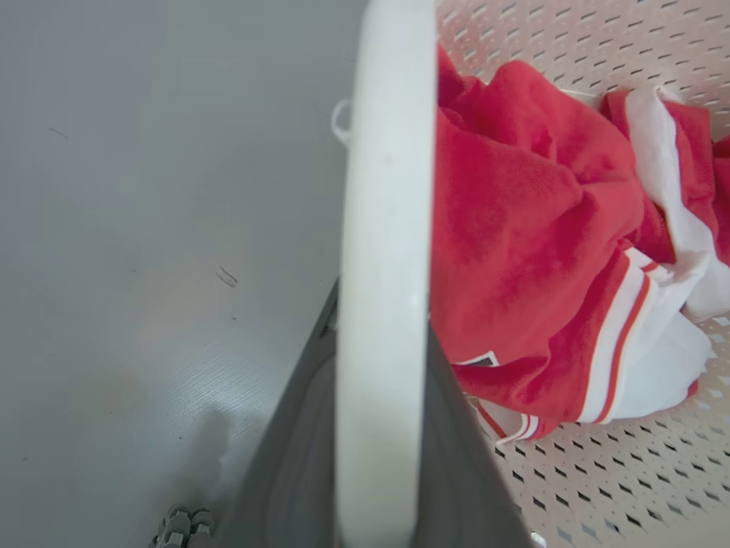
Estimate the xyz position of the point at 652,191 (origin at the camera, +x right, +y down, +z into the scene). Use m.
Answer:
(0.125, -0.036, 0.159)

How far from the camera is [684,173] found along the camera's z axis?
0.528 ft

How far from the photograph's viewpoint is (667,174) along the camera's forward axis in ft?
0.512

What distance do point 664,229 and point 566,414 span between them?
9.1 cm

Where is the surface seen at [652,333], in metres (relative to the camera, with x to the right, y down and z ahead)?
(0.119, 0.025, 0.154)

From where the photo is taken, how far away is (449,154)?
111 mm

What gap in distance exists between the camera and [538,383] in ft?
0.516

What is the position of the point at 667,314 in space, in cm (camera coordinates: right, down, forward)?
(12.5, 1.7, 15.4)

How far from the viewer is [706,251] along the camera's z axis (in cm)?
15.7

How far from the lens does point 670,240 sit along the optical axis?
0.160 meters

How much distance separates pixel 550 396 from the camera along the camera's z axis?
159 millimetres

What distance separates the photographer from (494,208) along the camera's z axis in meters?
0.108

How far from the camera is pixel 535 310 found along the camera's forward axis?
11.6cm

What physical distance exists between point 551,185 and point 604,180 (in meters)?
0.037
